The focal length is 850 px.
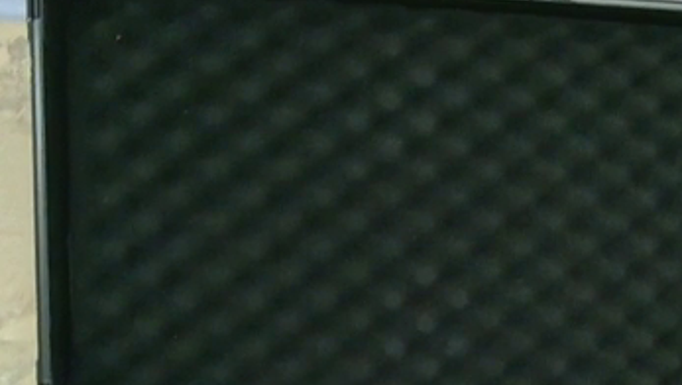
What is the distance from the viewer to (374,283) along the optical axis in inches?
16.24

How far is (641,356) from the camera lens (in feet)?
1.36

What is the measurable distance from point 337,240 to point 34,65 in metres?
0.15

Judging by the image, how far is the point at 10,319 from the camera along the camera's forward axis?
490 millimetres

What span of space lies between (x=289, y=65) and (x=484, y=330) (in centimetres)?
15.6

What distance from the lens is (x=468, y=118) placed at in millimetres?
415

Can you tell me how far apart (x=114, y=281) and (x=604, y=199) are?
0.24 metres

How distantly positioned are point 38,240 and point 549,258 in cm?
23.4

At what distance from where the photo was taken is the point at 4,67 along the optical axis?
61.7 cm

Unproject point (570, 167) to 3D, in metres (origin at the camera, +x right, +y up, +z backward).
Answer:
(0.115, 0.013, -0.417)

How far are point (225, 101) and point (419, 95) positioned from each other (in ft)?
0.29

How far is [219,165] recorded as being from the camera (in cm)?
41.0

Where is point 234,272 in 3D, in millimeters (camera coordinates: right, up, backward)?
(-48, -38, -410)

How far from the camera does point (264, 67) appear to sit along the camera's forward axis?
16.13 inches

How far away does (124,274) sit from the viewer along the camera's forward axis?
407 millimetres

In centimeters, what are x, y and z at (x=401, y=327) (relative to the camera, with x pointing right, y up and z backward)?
(3.0, -6.6, -41.1)

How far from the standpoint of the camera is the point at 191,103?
0.41 meters

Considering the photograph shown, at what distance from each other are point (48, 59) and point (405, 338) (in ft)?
0.65
